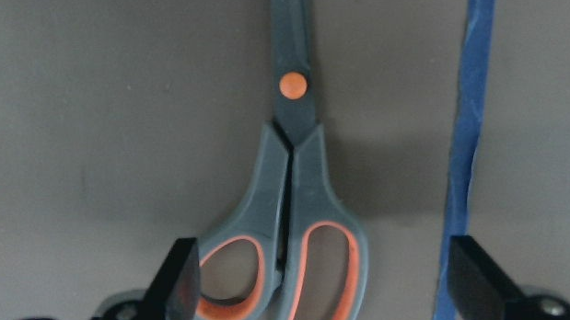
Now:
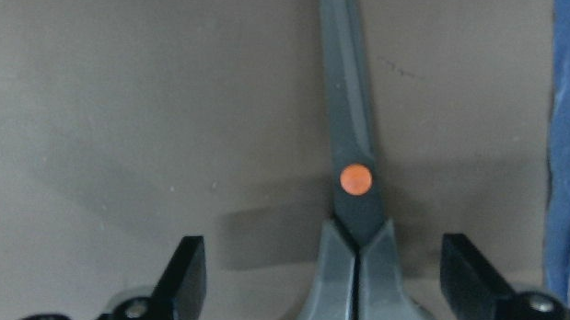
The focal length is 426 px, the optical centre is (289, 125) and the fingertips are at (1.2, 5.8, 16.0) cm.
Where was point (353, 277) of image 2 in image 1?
[286, 172]
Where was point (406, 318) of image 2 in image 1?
[329, 209]
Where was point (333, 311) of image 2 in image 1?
[267, 200]
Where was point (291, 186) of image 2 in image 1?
[237, 90]
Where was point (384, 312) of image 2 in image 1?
[311, 203]
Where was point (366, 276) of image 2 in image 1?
[297, 171]
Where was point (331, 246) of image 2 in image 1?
[269, 145]
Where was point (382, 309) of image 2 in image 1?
[309, 200]
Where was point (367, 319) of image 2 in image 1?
[296, 208]
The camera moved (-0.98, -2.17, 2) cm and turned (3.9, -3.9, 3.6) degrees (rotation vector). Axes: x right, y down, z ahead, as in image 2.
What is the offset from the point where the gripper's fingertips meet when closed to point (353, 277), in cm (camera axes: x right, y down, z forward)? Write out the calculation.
Same point in image 1: (286, 172)
Lens distortion: small
With the camera's turn undone = (286, 172) rotated by (-3.9, 3.9, -3.6) degrees = (319, 201)
Parallax in y = 201 - 277 = -76 px
Pixels from centre = 201 - 125 = 76 px
Depth = (focal length * move down - pixels from centre * move ahead) / parallax = (426 * (-2.17) - 76 * 2) / (-76) = (-924.42 - 152) / (-76) = -1076.42 / (-76) = 14.2 cm
Right of the camera = (x - centre x) * depth / focal length = (353 - 289) * 14.2 / 426 = 2.1 cm
Down from the camera = (y - centre y) * depth / focal length = (277 - 125) * 14.2 / 426 = 5.1 cm
Offset = (right, down, depth) - fingertips = (2.1, 5.1, 14.2) - (1.2, 5.8, 16.0) = (0.9, -0.7, -1.8) cm
Would the fingertips close on that exact spot? yes
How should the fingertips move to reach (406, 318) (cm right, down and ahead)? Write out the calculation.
Same point in image 1: (329, 209)
Lens distortion: small
With the camera's turn undone = (329, 209) rotated by (-3.9, 3.9, -3.6) degrees = (366, 237)
Parallax in y = 237 - 318 = -81 px
Pixels from centre = 237 - 125 = 112 px
Depth = (focal length * move down - pixels from centre * move ahead) / parallax = (426 * (-2.17) - 112 * 2) / (-81) = (-924.42 - 224) / (-81) = -1148.42 / (-81) = 14.2 cm
Right of the camera = (x - centre x) * depth / focal length = (406 - 289) * 14.2 / 426 = 3.9 cm
Down from the camera = (y - centre y) * depth / focal length = (318 - 125) * 14.2 / 426 = 6.4 cm
Offset = (right, down, depth) - fingertips = (3.9, 6.4, 14.2) - (1.2, 5.8, 16.0) = (2.7, 0.6, -1.8) cm
Would the fingertips close on that exact spot? maybe
